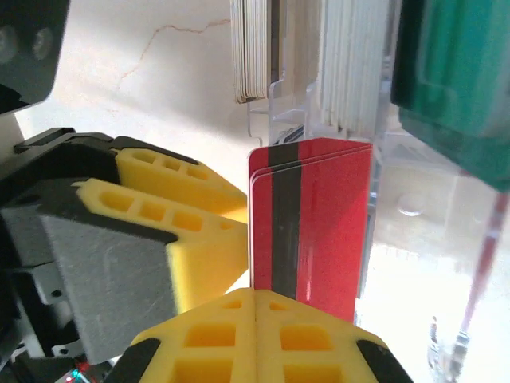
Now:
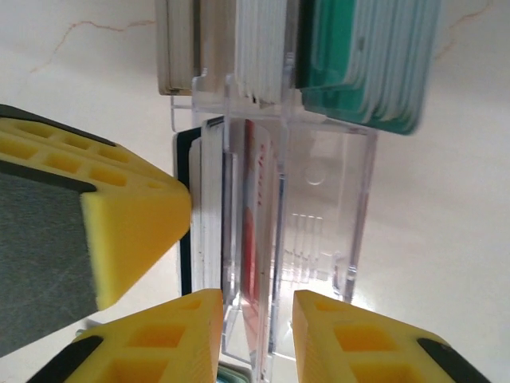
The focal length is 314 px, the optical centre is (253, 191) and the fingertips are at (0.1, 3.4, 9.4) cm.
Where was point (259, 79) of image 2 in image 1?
[347, 107]
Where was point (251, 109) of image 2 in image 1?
[336, 134]
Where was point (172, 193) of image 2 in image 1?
[241, 230]
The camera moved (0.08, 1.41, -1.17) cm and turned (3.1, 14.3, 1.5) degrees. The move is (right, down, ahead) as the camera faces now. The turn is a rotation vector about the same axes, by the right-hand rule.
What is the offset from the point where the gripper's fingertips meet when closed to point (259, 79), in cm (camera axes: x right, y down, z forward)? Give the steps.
In image 1: (347, 107)
Lens distortion: small
Corrected for the turn = (347, 107) rotated by (-3.1, -14.3, -1.5) degrees = (263, 127)
Disparity in y = 127 − 79 = 48 px
Pixels from centre = 127 − 191 = -64 px
Depth = (focal length × move down − pixels from centre × move ahead) / disparity = (314 × 1.41 − (-64) × (-1.17)) / 48 = (442.74 − 74.88) / 48 = 367.86 / 48 = 7.7 cm
Right of the camera = (x − centre x) × depth / focal length = (259 − 253) × 7.7 / 314 = 0.1 cm
Down from the camera = (y − centre y) × depth / focal length = (79 − 191) × 7.7 / 314 = -2.7 cm
From the fingertips = (right, down, depth) − fingertips = (0.1, -2.7, 7.7) − (0.1, 3.4, 9.4) = (0.0, -6.1, -1.7) cm
If I closed now, would that point be between the fingertips? no
